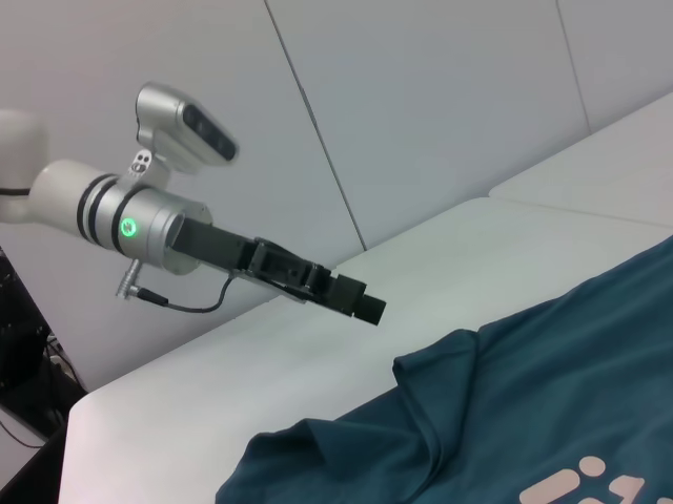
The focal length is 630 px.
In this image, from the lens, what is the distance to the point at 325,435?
441 millimetres

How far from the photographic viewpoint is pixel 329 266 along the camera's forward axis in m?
0.86

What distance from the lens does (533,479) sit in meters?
0.36

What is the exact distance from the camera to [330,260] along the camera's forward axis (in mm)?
861

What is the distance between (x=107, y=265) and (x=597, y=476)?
604mm

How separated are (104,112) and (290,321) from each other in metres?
0.32

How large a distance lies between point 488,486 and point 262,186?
52.1 cm

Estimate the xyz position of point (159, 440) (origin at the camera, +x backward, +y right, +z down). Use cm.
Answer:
(-59.9, -17.1, 17.4)

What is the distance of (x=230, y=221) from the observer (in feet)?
2.64

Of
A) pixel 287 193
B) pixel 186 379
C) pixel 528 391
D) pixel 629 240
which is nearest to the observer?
pixel 528 391

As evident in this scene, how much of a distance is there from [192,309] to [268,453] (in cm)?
37.9

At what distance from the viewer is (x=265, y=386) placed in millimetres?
613

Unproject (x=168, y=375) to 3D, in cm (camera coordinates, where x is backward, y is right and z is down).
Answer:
(-73.6, -20.0, 13.9)

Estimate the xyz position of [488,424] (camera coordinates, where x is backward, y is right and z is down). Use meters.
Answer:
(-0.414, 0.094, 0.110)

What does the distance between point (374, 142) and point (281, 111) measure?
0.13 meters

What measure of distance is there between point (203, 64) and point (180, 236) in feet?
1.13

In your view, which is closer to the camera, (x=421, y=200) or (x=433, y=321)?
(x=433, y=321)

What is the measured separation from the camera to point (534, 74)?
2.910 feet

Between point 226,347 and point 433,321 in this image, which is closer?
point 433,321

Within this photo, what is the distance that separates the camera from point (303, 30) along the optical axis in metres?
0.77

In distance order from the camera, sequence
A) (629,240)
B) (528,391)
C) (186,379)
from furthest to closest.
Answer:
(186,379) → (629,240) → (528,391)

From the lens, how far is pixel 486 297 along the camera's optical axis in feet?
1.97

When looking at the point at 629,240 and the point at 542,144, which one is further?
the point at 542,144
